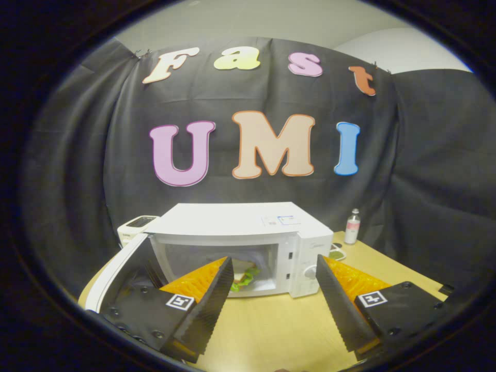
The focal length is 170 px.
- the surface at column 190, row 165 camera depth: 26.2 inches
- the surface at column 357, row 224 distance from viewpoint: 24.5 inches
- estimated depth of the small bottle seen at column 352, row 226: 24.8 inches
- the surface at column 186, row 292 vs the white microwave oven seen at column 241, row 243 closest: the surface at column 186, row 292
- the white microwave oven seen at column 241, row 243 ↔ the small bottle seen at column 352, row 226 distance: 22.7 inches
- farthest of the surface at column 233, row 71 and the surface at column 397, row 141: the surface at column 397, row 141
- the surface at column 215, row 208 range from camera: 20.1 inches
- depth of the surface at column 191, row 106: 24.4 inches
